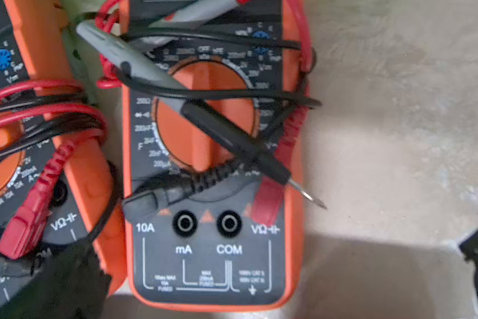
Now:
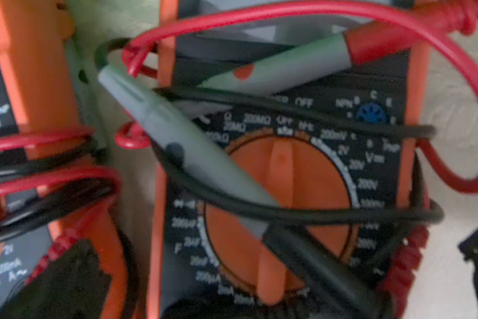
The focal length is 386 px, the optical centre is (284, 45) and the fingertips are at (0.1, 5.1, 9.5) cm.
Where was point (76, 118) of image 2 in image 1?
[70, 75]
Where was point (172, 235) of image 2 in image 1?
[135, 138]
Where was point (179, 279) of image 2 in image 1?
[143, 167]
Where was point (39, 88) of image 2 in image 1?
[42, 53]
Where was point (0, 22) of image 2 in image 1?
[14, 9]
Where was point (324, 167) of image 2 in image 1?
[232, 77]
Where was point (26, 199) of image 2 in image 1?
[37, 124]
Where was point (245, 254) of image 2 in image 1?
[184, 142]
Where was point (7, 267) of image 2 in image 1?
[27, 172]
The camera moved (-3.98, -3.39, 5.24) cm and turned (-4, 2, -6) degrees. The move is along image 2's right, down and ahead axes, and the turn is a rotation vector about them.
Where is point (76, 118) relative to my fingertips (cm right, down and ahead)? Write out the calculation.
In image 1: (70, 75)
Lens distortion: small
With the camera's turn undone = (70, 75) rotated by (4, -2, 6) degrees = (52, 25)
Disparity in y = 25 - 118 = -93 px
Pixels from centre = 25 - 45 = -20 px
Depth = (focal length * move down - pixels from centre * move ahead) / disparity = (386 * (-3.39) - (-20) * 5.24) / (-93) = (-1308.54 - (-104.8)) / (-93) = -1203.74 / (-93) = 12.9 cm
Right of the camera = (x - centre x) * depth / focal length = (76 - 284) * 12.9 / 386 = -7.0 cm
Down from the camera = (y - centre y) * depth / focal length = (118 - 45) * 12.9 / 386 = 2.4 cm
Offset = (right, down, depth) - fingertips = (-7.0, 2.4, 12.9) - (0.1, 5.1, 9.5) = (-7.1, -2.7, 3.4) cm
Between the fingers? no
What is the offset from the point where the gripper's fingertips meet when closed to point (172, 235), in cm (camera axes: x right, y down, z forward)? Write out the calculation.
In image 1: (135, 138)
Lens distortion: small
With the camera's turn undone = (135, 138) rotated by (4, -2, 6) degrees = (114, 94)
Disparity in y = 94 - 235 = -141 px
Pixels from centre = 94 - 45 = 49 px
Depth = (focal length * move down - pixels from centre * move ahead) / disparity = (386 * (-3.39) - 49 * 5.24) / (-141) = (-1308.54 - 256.76) / (-141) = -1565.3 / (-141) = 11.1 cm
Right of the camera: about -3.2 cm
Down from the camera: about 5.1 cm
Offset = (right, down, depth) - fingertips = (-3.2, 5.1, 11.1) - (0.1, 5.1, 9.5) = (-3.3, 0.0, 1.6) cm
Between the fingers? maybe
